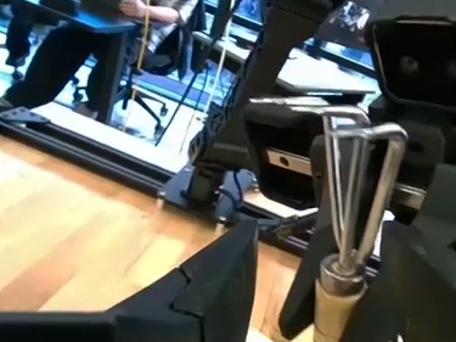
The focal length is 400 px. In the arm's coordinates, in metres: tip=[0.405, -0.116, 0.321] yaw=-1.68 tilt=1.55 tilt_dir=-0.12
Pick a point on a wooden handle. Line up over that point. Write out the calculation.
Wooden handle: pixel (338, 303)
Going straight down, the gripper lands: below the image
Gap right in the image ≈ 0.018 m
Gap up in the image ≈ 0.004 m
Image right, in the arm's axes = (cos(yaw), sin(yaw)) = (cos(-1.68), sin(-1.68)) = (-0.109, -0.994)
Image up, in the arm's axes = (-sin(yaw), cos(yaw)) = (0.994, -0.109)
Move = gap right × image right + gap up × image up = 0.018 × (-0.109, -0.994) + 0.004 × (0.994, -0.109) = (0.002, -0.018) m
New position = tip + move = (0.405, -0.116) + (0.002, -0.018) = (0.407, -0.134) m
Distance to move = √(0.002² + (-0.018)²) = 0.018 m
Lined up to begin with (within 0.02 m)? 0.018 < 0.02, so yes
